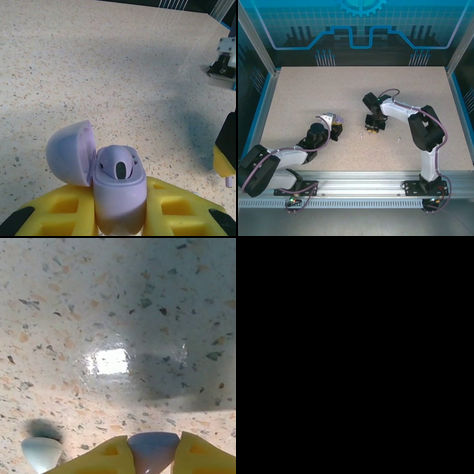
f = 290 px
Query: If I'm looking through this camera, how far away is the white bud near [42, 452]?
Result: 12.1 cm
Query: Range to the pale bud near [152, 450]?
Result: 8.4 cm
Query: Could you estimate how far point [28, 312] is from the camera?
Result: 9.6 cm
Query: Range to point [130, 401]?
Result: 10.6 cm
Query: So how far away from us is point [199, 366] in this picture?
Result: 9.0 cm
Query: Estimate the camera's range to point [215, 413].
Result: 9.9 cm
